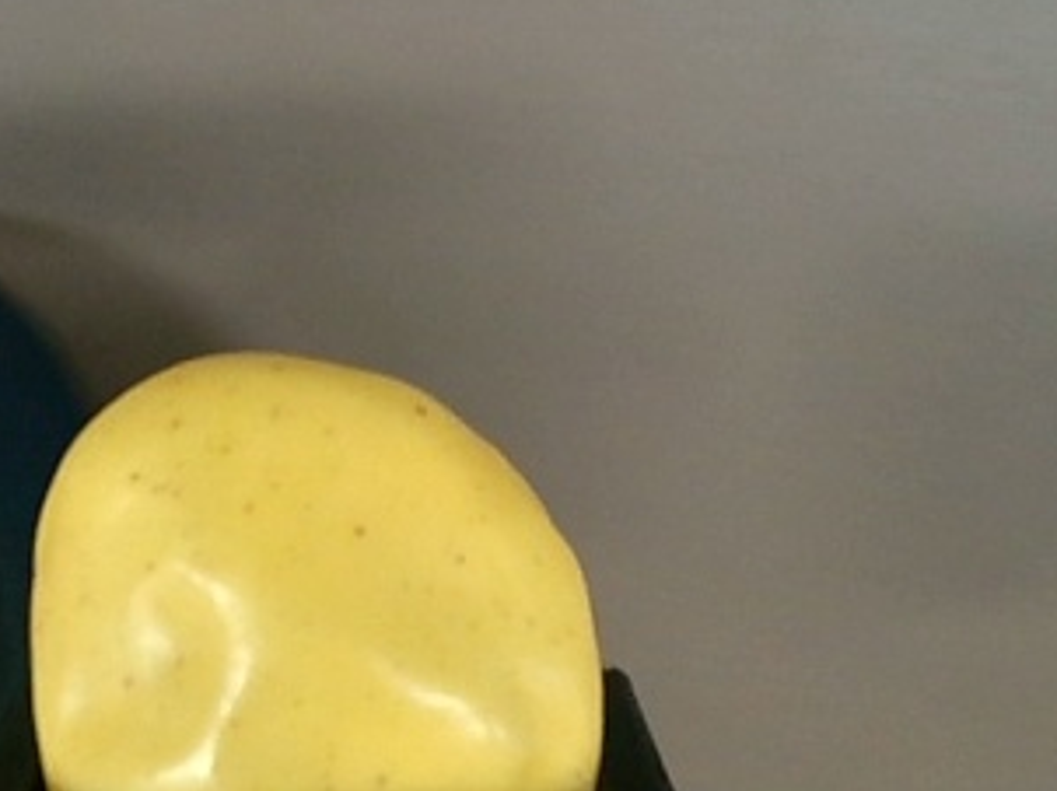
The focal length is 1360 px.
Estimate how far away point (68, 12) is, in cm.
33.6
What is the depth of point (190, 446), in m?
0.133
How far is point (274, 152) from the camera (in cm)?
33.6
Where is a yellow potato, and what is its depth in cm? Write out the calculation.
Location: (316, 708)
Edges: (33, 713), (603, 713)
Span in the image = 603 - 33 = 570 px
True span ≈ 5.5 cm
Distance from the camera = focal length × true span / span in the image = 1360 × 5.5 / 570 = 13.1 cm
